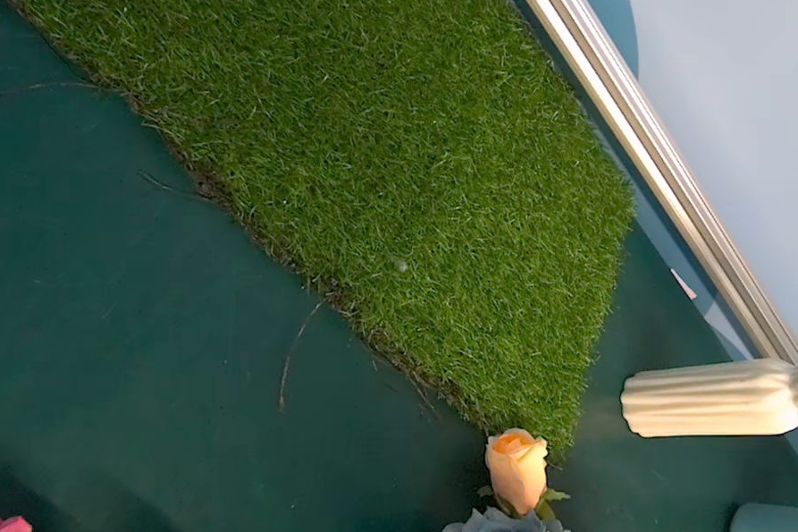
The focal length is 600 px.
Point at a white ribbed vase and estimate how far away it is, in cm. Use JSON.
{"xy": [757, 397], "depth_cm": 47.6}
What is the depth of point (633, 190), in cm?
61.3
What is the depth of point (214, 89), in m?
0.356
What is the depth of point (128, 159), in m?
0.328
